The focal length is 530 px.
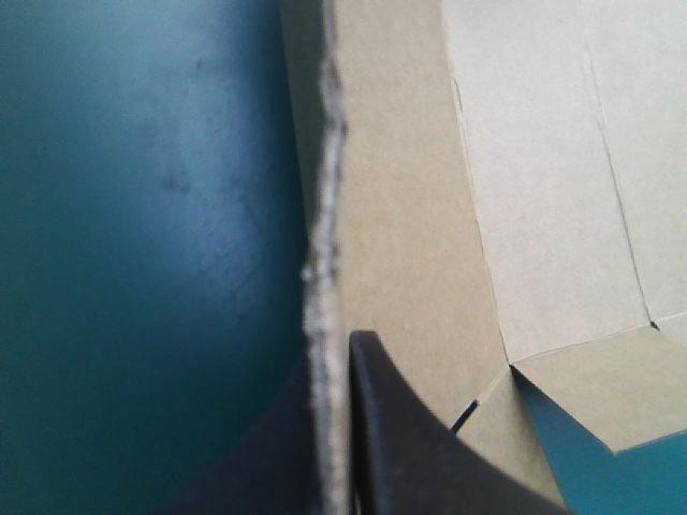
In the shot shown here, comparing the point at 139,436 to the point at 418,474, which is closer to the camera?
the point at 418,474

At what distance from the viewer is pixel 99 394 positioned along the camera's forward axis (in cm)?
26.6

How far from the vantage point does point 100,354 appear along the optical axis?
10.58 inches

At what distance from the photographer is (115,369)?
0.883 feet

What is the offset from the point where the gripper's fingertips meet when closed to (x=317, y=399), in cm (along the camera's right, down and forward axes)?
(-0.5, -0.4, -3.3)

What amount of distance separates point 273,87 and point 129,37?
0.08 m

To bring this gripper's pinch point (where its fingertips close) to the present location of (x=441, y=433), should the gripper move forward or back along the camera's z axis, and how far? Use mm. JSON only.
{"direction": "back", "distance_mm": 43}

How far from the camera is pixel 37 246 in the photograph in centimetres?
27.0

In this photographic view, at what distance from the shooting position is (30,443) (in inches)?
10.21

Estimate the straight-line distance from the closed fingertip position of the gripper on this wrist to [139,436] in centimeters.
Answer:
19.1

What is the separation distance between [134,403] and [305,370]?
20.6 centimetres

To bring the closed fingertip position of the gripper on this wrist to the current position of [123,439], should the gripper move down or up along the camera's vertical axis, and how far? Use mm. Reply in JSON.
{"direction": "down", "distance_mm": 72}

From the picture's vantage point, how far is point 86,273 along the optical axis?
0.27 m

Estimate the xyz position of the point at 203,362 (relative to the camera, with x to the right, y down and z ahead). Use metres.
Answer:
(-0.071, 0.068, 0.277)

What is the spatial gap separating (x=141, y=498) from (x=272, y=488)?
0.24 m

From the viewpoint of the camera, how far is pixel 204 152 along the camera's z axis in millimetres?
294

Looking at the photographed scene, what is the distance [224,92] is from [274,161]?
0.157ft

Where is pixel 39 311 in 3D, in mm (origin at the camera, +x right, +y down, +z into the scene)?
(-149, 40, 267)

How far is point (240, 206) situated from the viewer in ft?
0.96

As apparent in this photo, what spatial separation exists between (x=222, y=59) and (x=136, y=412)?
0.20 meters

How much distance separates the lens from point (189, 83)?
29.8 cm

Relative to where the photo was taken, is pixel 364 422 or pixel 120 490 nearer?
pixel 364 422

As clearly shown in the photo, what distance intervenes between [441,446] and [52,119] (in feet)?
0.91

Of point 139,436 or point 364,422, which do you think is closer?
point 364,422

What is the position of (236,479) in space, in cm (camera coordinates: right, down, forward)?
(-1.3, 3.1, 6.6)
